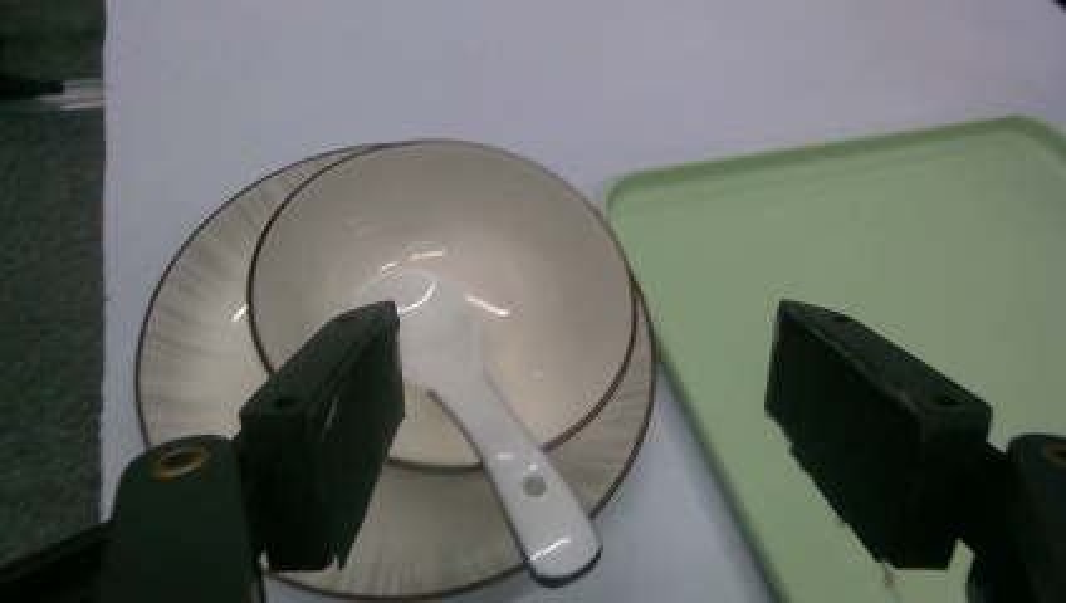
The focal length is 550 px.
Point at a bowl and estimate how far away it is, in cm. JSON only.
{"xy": [534, 249], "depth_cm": 20.0}
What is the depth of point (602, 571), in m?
0.20
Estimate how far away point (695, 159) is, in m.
0.32
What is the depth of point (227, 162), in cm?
25.5
